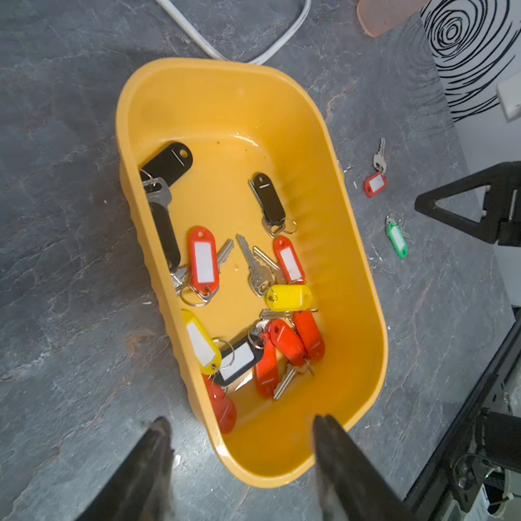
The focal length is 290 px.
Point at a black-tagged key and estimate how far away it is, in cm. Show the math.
Position in the image: (261, 183)
Edges: (257, 173), (279, 226)
Apparent size = sqrt((279 - 257)**2 + (226 - 173)**2) = 57 px
Real size ~ 5.0 cm
Distance from the camera = focal length * real size / apparent size = 290 * 5.0 / 57 = 25.4 cm
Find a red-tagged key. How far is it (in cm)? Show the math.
Position in the image: (200, 239)
Edges: (202, 227), (205, 296)
Apparent size = sqrt((205 - 202)**2 + (296 - 227)**2) = 69 px
Real size ~ 5.0 cm
Distance from the camera = focal length * real size / apparent size = 290 * 5.0 / 69 = 21.0 cm
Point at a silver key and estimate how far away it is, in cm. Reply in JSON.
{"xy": [258, 272], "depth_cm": 25.4}
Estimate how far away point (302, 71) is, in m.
0.33
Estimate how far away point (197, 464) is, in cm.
20.8
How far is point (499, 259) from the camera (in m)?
0.58
